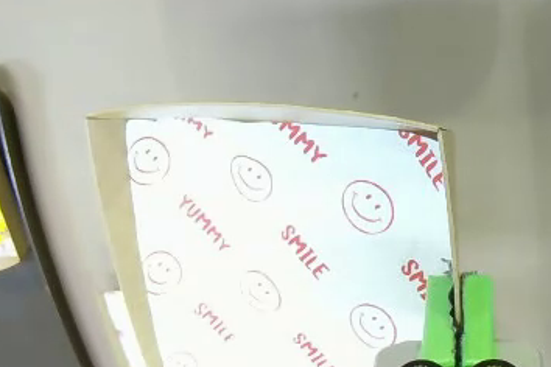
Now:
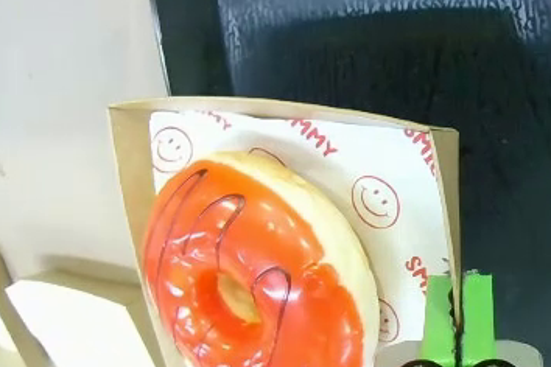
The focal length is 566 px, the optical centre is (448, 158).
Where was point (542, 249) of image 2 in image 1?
out of view
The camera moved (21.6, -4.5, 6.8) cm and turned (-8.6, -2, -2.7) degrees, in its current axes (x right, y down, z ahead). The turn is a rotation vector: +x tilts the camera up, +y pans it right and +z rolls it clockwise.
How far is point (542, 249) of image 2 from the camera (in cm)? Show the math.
Same point in image 1: out of view, so can't triangulate
Estimated depth ≈ 24.9 cm
